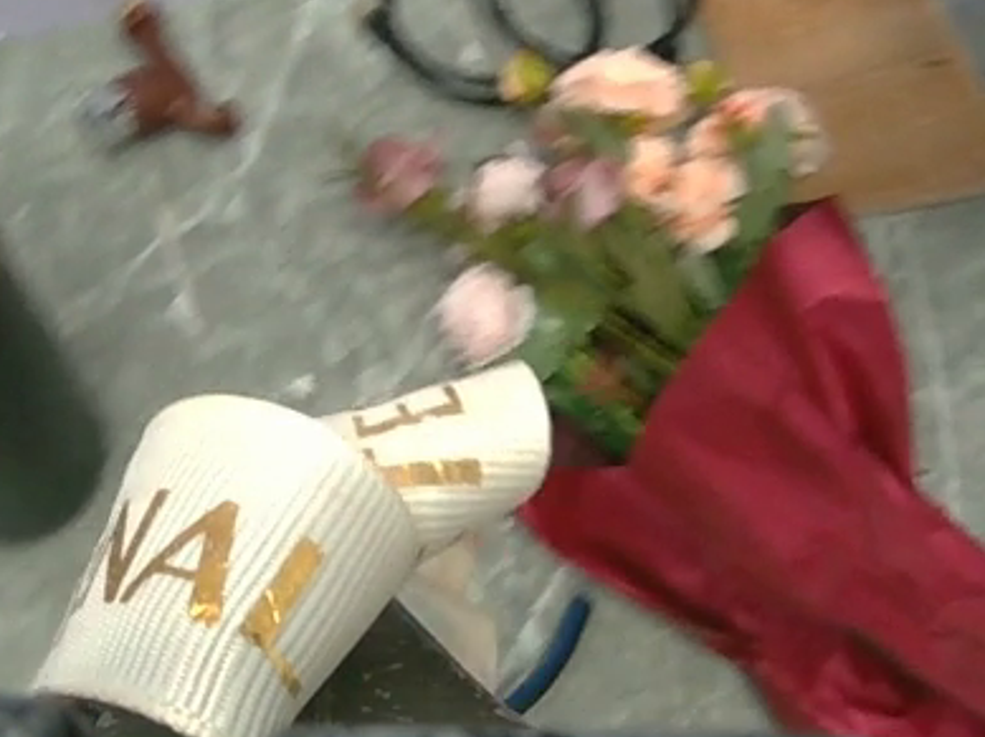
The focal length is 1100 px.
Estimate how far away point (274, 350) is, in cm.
61.7
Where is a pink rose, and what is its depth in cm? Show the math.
Location: (484, 307)
Edge pixels: (452, 281), (517, 346)
Apparent size = √((517 − 452)² + (346 − 281)²) = 92 px
Physical size ≈ 5.0 cm
Depth = focal length × physical size ÷ apparent size = 1100 × 5.0 ÷ 92 = 59.8 cm
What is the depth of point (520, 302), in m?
0.58
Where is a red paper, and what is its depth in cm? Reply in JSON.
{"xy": [760, 525], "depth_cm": 50.8}
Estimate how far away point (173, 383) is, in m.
0.60
